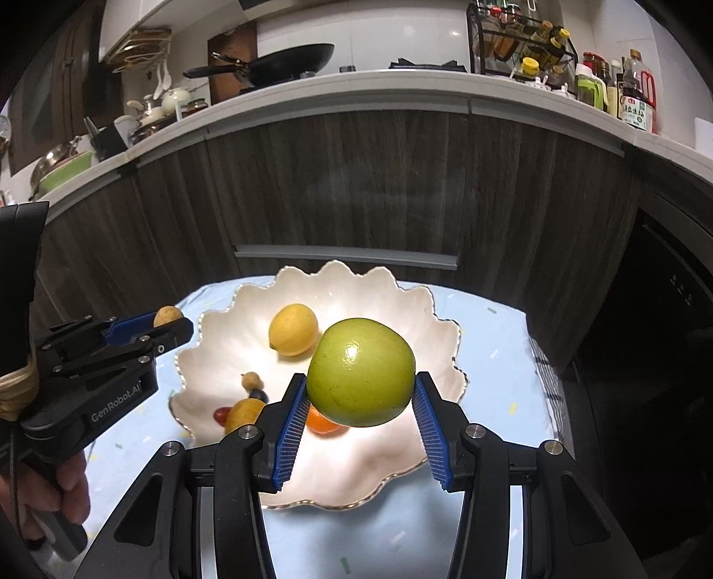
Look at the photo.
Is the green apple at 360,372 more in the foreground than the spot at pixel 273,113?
Yes.
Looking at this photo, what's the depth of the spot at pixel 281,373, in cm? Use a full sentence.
The spot at pixel 281,373 sits 29.7cm from the camera.
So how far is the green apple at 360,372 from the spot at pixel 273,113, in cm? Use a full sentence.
Between the green apple at 360,372 and the spot at pixel 273,113, the distance is 57.3cm.
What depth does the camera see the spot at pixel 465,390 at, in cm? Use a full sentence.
From the viewpoint of this photo, the spot at pixel 465,390 is 19.3cm away.
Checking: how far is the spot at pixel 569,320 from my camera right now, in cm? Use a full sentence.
From the lens, the spot at pixel 569,320 is about 57.7cm away.
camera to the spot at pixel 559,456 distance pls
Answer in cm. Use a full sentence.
Relative to the camera, the spot at pixel 559,456 sits at a depth of 5.6cm.
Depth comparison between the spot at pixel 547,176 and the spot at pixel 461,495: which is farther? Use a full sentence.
For the spot at pixel 547,176 versus the spot at pixel 461,495, the deeper object is the spot at pixel 547,176.
